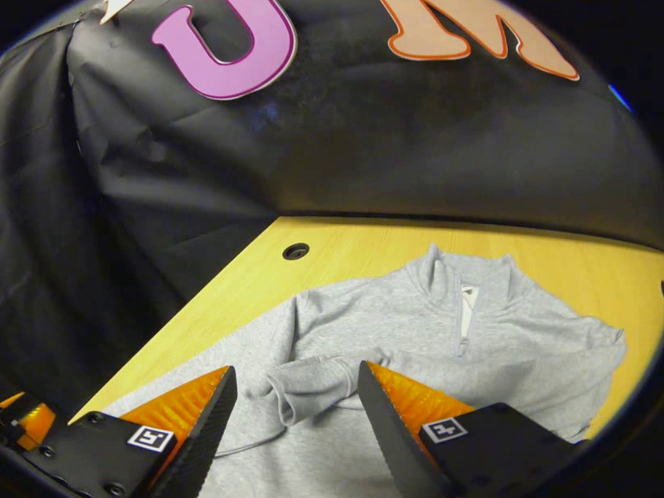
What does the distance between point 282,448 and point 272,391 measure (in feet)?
0.243

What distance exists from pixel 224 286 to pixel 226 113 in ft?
1.249

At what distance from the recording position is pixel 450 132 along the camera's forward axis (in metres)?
0.333

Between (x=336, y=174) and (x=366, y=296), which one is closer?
(x=366, y=296)

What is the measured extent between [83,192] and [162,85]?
16.51 inches

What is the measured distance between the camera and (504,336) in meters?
0.233

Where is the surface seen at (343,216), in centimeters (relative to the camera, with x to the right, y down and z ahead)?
(2.7, -8.2, 57.4)

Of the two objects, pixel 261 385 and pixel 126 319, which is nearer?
pixel 261 385

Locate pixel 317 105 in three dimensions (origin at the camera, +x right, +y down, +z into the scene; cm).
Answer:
(-1.3, -25.8, 35.4)

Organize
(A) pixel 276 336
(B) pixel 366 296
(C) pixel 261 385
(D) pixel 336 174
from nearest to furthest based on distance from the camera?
(C) pixel 261 385 → (A) pixel 276 336 → (B) pixel 366 296 → (D) pixel 336 174

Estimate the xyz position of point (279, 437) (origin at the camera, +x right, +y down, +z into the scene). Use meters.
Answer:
(-0.043, 0.213, 0.190)

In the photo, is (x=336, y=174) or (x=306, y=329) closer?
(x=306, y=329)

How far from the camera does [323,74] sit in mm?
310

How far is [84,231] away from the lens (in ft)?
1.592

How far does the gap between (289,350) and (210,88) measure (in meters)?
0.495

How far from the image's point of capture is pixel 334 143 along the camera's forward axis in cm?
40.2

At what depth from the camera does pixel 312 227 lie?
57.2cm

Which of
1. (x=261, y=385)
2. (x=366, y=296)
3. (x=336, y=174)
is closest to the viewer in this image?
(x=261, y=385)

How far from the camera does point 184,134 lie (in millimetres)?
414

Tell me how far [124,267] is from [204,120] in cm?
56.9

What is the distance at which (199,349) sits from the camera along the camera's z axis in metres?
0.333

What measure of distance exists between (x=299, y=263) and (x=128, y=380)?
1.306 feet

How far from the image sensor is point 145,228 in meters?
0.569
